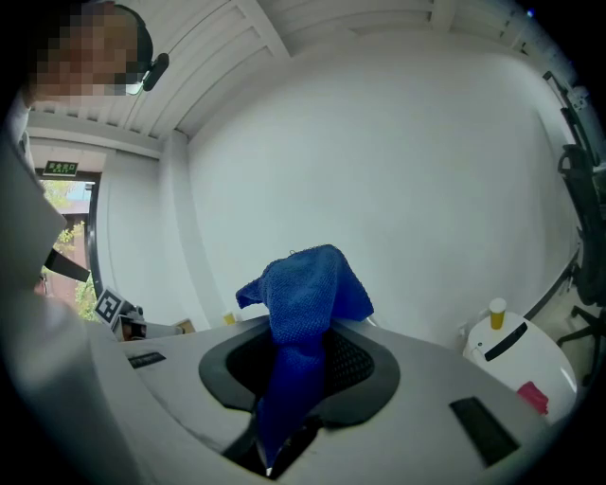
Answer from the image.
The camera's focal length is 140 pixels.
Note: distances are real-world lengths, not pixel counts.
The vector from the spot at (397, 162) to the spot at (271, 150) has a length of 102 centimetres.
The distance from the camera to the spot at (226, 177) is 130 centimetres.
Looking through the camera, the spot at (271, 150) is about 111 centimetres away.
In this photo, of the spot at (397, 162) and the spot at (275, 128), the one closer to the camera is the spot at (397, 162).
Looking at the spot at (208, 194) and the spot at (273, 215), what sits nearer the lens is the spot at (273, 215).
